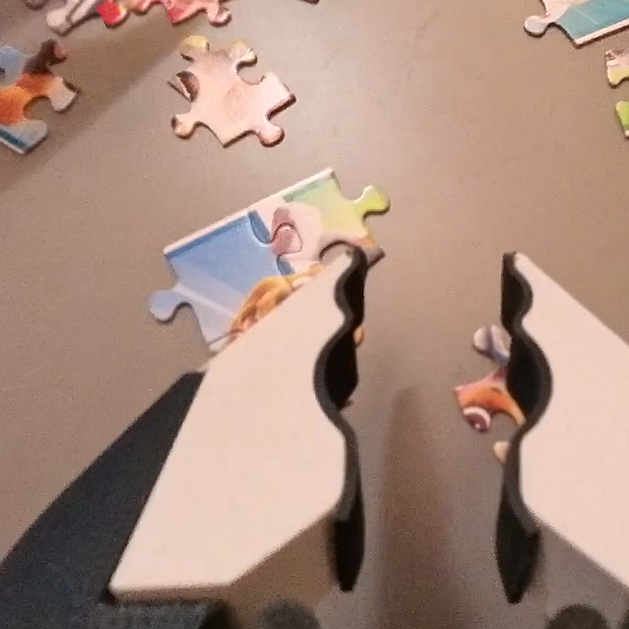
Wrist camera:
camera-to-point at 432,49 distance ... 0.215m.
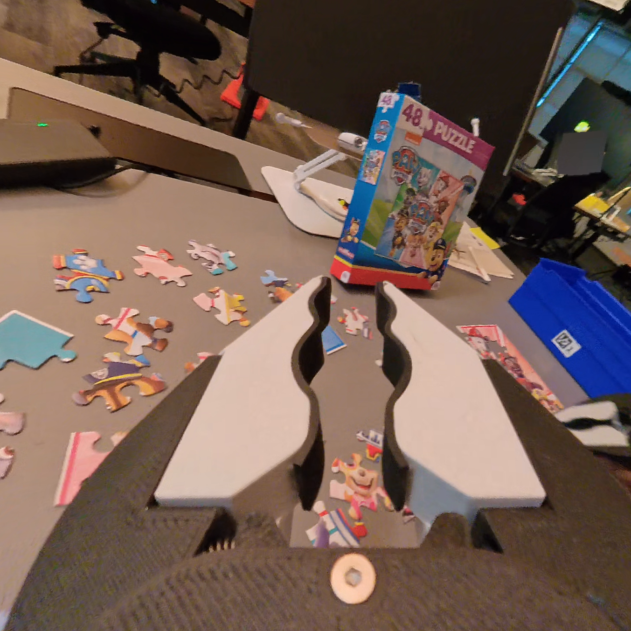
camera-to-point at 576,433 distance ... 0.370m.
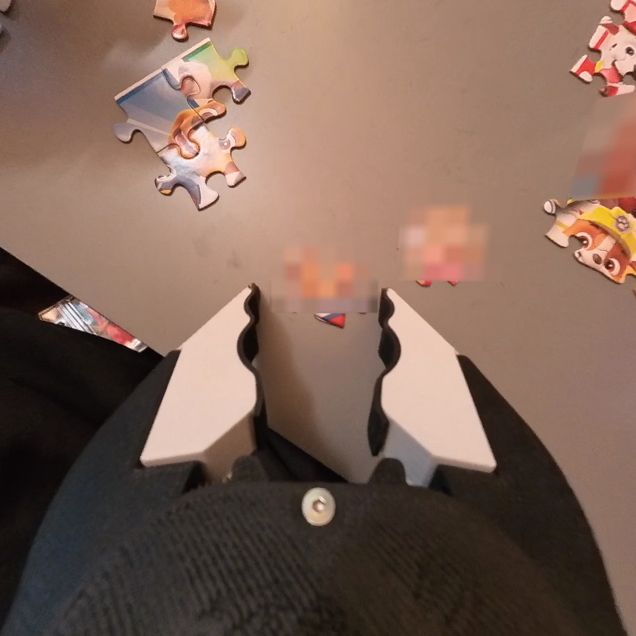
camera-to-point at 128,168 distance ... 0.154m.
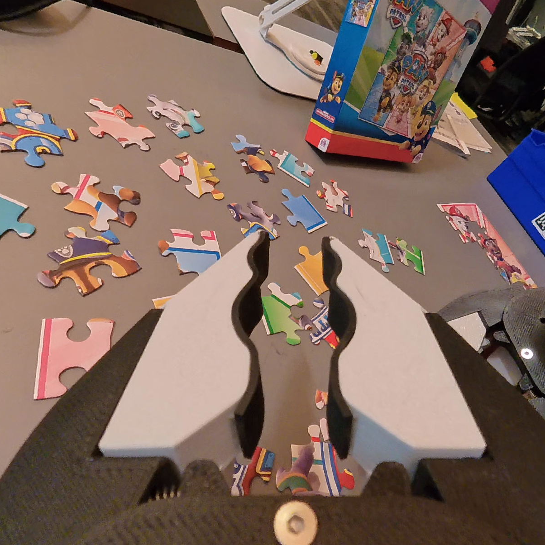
camera-to-point at 513,374 distance ... 0.209m.
